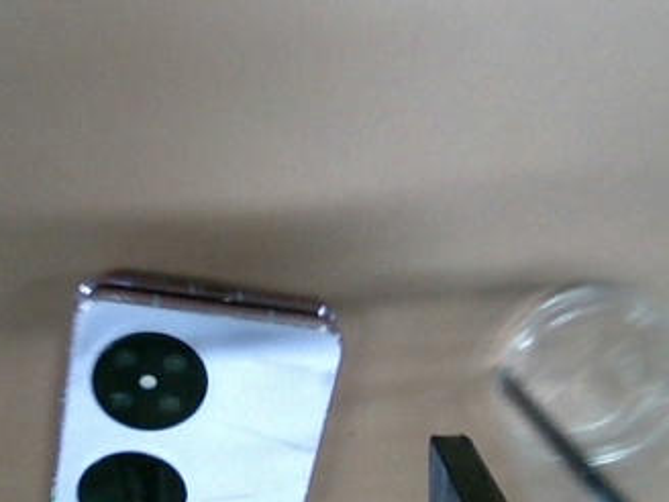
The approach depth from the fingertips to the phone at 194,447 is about 7 centimetres.
